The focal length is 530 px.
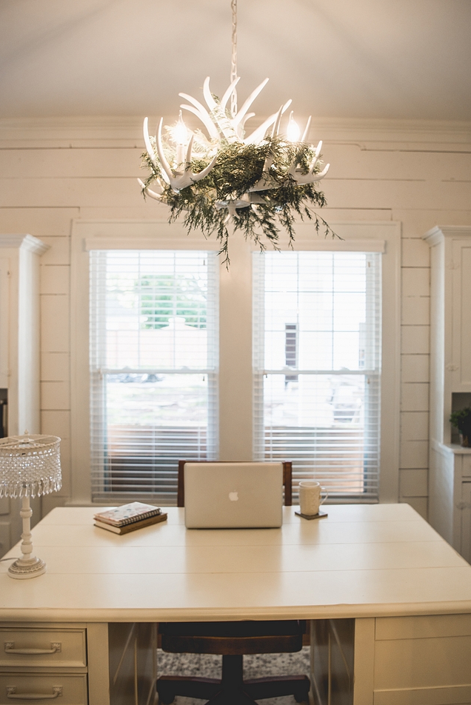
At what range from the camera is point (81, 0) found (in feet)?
7.19

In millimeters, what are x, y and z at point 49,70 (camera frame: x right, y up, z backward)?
(-993, 1508, -2801)

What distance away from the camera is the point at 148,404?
3.53 meters

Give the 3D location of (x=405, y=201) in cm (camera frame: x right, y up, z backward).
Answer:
(113, 101, -350)

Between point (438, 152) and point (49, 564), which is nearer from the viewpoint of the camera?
point (49, 564)

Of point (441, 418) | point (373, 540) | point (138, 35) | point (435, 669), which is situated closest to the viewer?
point (435, 669)

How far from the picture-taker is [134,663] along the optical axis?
1909 millimetres

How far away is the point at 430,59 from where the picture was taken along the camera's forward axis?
265cm

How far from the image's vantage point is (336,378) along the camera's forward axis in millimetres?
3524

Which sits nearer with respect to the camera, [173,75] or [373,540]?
[373,540]

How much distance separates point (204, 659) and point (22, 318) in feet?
6.97

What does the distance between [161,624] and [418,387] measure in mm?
2237

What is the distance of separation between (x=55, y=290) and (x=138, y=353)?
692 millimetres

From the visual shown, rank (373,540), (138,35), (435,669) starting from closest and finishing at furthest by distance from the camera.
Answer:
(435,669)
(373,540)
(138,35)

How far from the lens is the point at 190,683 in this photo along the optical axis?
226 cm

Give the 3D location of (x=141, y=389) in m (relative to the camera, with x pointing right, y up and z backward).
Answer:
(-0.63, -0.24, -3.52)

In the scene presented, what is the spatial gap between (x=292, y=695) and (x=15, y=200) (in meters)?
3.26

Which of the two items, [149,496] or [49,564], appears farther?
[149,496]

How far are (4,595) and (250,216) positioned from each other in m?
1.49

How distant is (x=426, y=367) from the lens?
352 centimetres

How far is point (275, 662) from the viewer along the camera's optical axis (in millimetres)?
2556

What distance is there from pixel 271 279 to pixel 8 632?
8.13ft

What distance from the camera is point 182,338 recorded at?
137 inches
